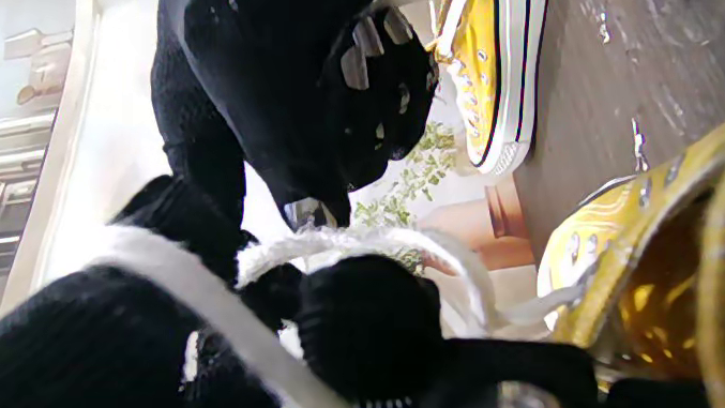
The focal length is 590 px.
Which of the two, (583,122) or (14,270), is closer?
(583,122)

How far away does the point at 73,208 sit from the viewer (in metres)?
0.613

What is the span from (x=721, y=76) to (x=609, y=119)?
107mm

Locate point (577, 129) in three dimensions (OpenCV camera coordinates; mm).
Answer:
(121, -42, 329)

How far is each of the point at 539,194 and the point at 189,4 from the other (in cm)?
38.1

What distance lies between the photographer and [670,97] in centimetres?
20.1

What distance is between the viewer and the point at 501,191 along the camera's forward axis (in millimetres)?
568

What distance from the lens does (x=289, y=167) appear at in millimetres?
136

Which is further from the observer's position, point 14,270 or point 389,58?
point 14,270

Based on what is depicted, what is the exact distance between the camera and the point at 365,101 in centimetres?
17.3

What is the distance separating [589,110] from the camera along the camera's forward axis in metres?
0.301

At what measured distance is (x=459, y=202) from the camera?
1.891ft

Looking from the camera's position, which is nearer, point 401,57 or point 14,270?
point 401,57

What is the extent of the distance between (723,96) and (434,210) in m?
0.414

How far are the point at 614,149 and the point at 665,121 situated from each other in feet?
0.196

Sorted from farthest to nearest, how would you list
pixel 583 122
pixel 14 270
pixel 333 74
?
pixel 14 270
pixel 583 122
pixel 333 74

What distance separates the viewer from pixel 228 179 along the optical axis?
16.1 cm

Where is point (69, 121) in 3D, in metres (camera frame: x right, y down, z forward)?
(-0.330, -0.092, 0.669)

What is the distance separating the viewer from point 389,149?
192mm

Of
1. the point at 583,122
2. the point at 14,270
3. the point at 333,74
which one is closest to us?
the point at 333,74

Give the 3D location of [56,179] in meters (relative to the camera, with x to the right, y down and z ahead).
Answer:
(-0.330, -0.026, 0.638)

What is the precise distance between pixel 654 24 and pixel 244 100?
0.155 meters

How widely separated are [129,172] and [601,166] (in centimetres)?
49.2
